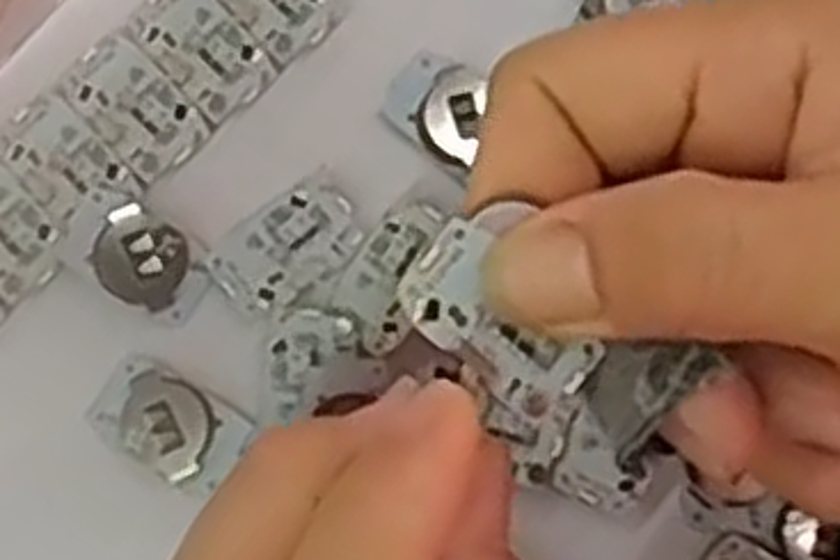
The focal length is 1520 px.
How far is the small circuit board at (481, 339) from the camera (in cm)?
22.3
